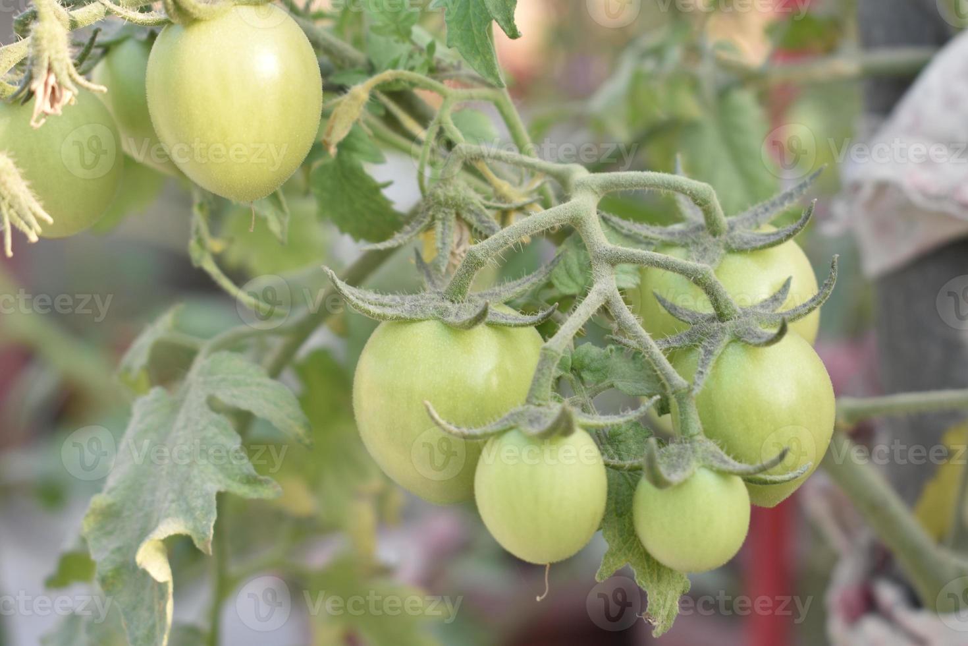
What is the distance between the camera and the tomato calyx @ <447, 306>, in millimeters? Approximately 330 millimeters.
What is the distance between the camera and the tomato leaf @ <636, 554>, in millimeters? Approximately 321 millimeters.
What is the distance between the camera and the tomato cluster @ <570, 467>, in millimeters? Approximately 299 millimeters.
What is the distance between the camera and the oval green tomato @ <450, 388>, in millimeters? Approximately 321 millimeters.
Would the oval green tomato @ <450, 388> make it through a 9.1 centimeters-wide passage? Yes.
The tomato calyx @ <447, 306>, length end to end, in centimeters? Approximately 5.0 centimeters.
